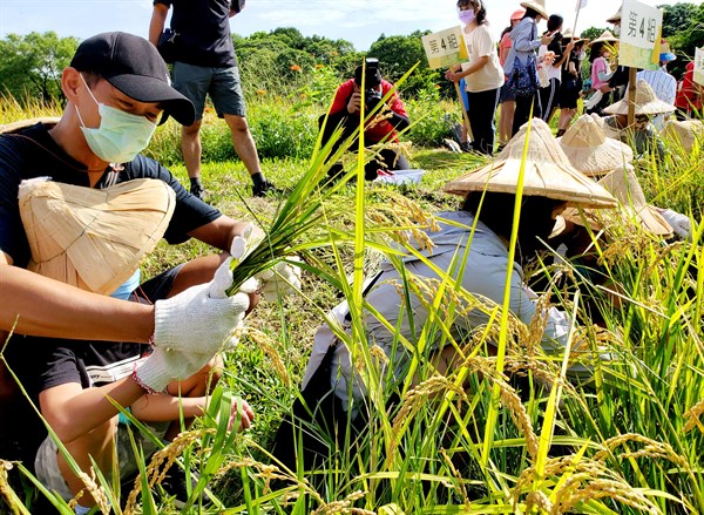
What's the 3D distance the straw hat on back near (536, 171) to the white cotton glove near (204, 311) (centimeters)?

roughly 80.5 cm

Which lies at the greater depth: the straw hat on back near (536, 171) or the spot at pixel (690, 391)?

Probably the straw hat on back near (536, 171).

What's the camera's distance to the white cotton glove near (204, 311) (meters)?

Looks like 1.671 m.

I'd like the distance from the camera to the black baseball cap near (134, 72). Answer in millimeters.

1989 mm.

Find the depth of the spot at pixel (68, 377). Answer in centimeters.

Estimated at 187.1 cm.

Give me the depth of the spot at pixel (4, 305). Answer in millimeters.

I'd estimate 1701 mm.

